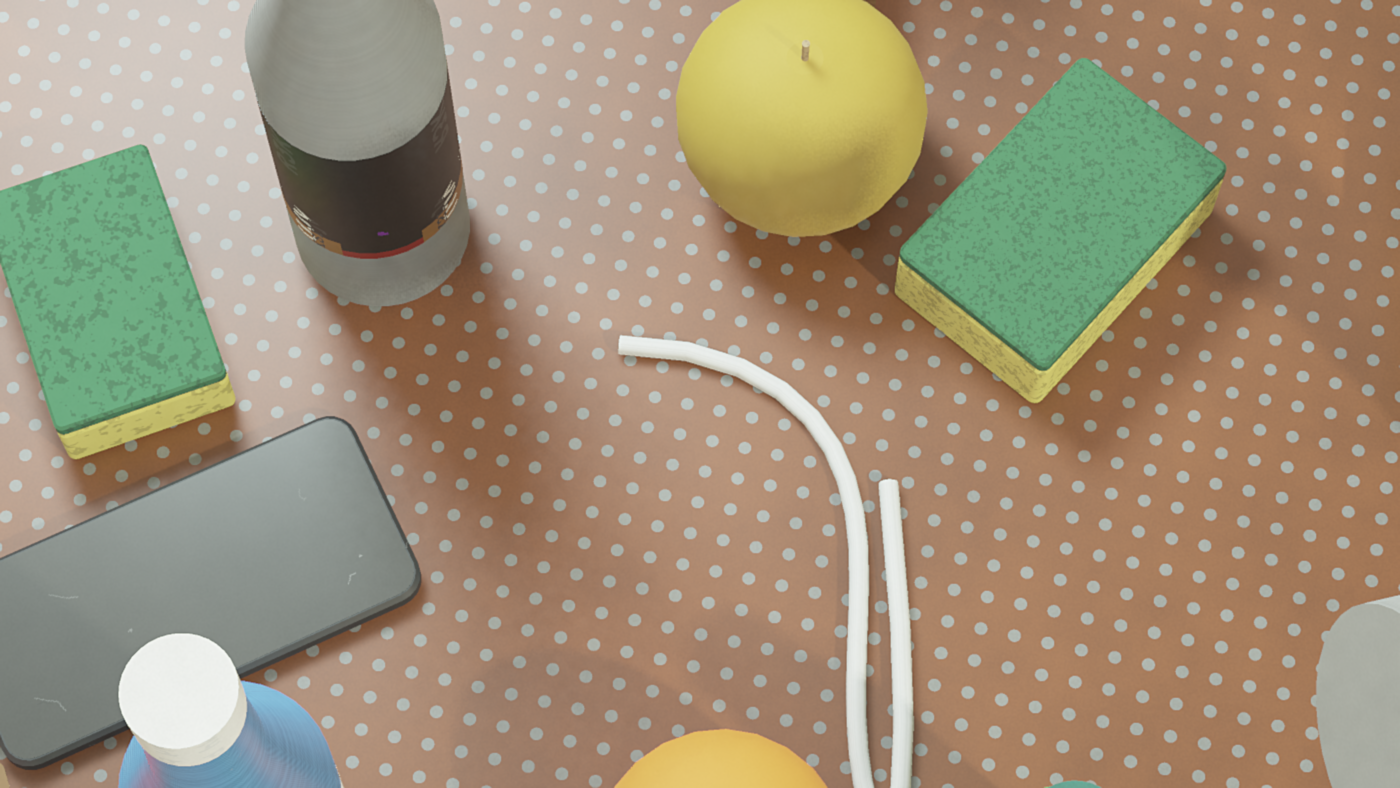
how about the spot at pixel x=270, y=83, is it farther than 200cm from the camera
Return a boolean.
false
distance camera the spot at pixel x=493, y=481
110.6cm
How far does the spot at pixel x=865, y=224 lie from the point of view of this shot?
114.1cm
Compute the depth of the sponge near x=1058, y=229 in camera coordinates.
110.1cm
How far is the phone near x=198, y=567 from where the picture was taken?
108.6cm
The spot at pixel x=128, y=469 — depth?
110.7cm
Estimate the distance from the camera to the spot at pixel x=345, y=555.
108.8cm
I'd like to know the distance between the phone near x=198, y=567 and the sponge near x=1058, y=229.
30.3cm
